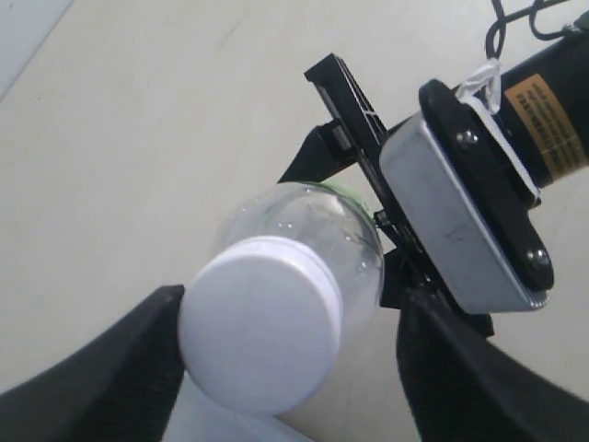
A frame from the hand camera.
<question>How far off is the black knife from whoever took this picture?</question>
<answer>No black knife visible.</answer>
